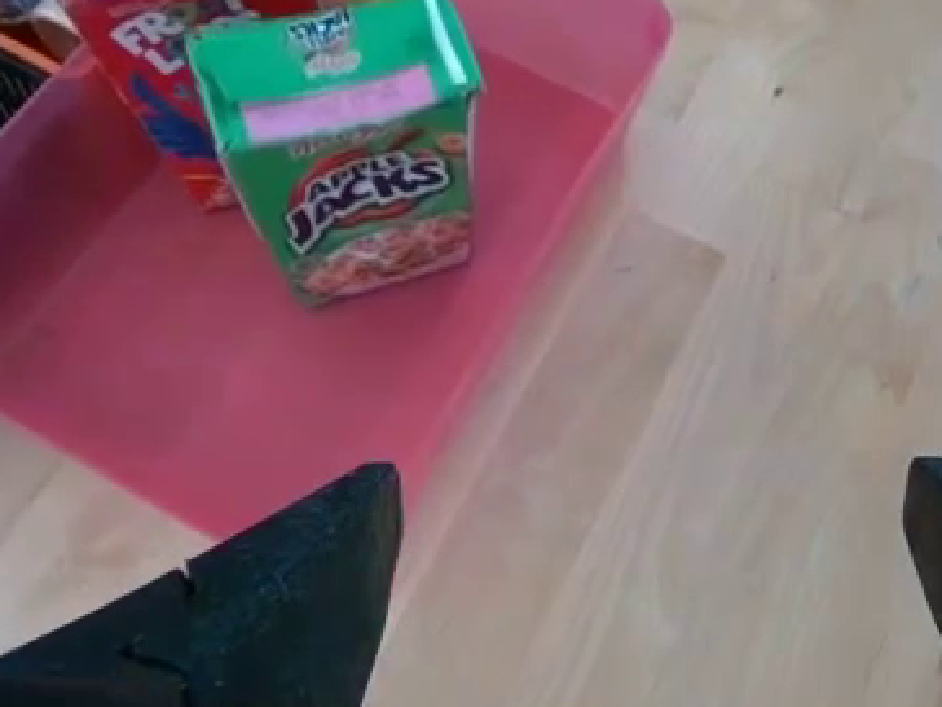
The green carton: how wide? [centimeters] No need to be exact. 7
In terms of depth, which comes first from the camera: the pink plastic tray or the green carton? green carton
